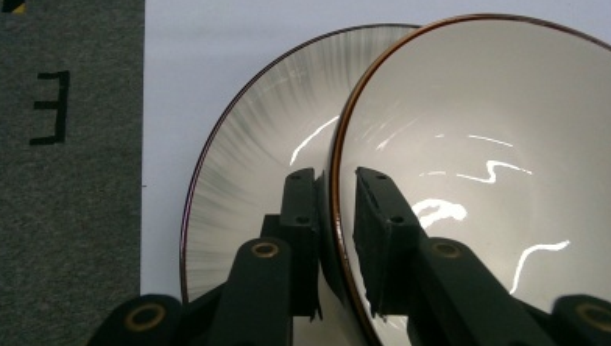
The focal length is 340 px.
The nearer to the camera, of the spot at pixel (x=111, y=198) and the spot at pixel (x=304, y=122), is the spot at pixel (x=304, y=122).
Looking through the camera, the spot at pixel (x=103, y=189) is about thirty inches away.
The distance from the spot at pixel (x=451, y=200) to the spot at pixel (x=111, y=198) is thirty-two inches.
